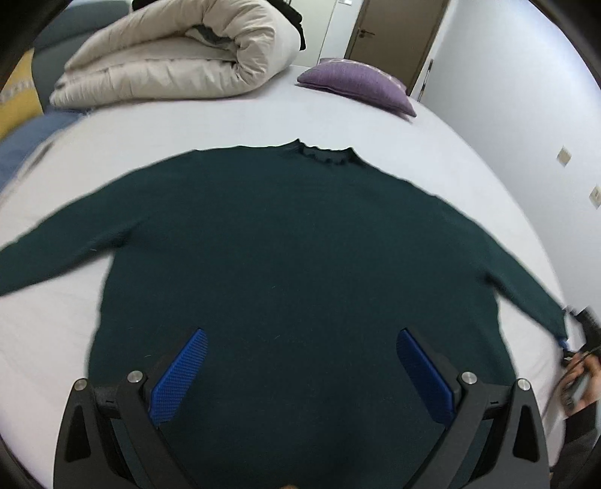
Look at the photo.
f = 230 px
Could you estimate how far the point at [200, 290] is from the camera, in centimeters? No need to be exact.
About 15cm from the camera.
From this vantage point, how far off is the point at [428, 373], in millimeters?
The point at [428, 373] sits about 74mm away.
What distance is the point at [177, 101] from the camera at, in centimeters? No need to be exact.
Somewhere near 41cm.
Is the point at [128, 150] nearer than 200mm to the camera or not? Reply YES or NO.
NO
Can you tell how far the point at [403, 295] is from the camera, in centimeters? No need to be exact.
Depth: 18cm.
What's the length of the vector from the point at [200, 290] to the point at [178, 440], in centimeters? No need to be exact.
Best guess: 10cm.
